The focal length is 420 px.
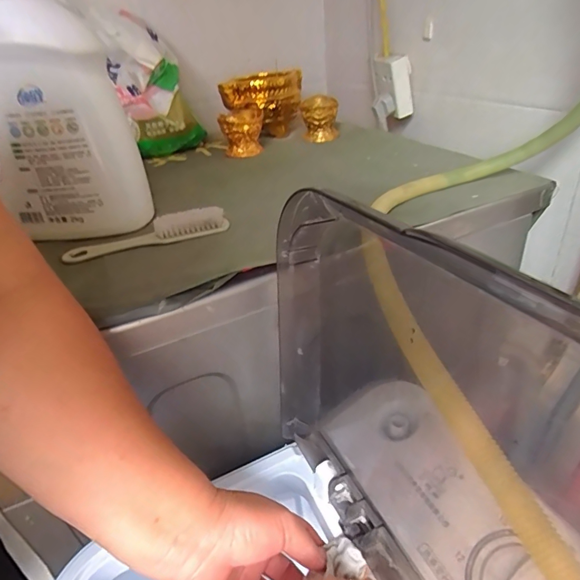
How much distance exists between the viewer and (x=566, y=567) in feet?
0.60

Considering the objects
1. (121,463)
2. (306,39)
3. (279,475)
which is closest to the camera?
(121,463)

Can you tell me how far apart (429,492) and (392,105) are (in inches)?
20.99

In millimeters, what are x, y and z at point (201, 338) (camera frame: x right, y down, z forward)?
(-72, 39, 341)

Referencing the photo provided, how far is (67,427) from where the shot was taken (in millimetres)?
234

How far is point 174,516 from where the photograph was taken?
253 mm

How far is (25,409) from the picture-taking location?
0.23 meters

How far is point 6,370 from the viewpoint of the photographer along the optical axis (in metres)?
0.23

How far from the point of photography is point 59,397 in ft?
0.77

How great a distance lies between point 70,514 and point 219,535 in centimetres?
8.9

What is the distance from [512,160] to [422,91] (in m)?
0.25

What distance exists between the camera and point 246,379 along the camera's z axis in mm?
382

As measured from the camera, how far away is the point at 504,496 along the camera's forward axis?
0.20 m

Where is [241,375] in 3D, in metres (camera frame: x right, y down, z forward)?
(-0.044, 0.077, 0.378)

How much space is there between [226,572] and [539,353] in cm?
48.4

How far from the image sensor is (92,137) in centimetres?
39.9

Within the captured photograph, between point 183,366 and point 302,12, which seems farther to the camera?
point 302,12

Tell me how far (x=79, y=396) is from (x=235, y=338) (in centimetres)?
13.9

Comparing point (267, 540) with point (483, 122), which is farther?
point (483, 122)

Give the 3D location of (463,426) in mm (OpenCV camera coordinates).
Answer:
(93, 74, 226)

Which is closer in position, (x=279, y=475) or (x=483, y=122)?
(x=279, y=475)

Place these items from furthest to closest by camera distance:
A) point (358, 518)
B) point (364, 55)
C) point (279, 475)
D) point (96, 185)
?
1. point (364, 55)
2. point (96, 185)
3. point (279, 475)
4. point (358, 518)

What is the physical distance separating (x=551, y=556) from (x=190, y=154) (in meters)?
0.69
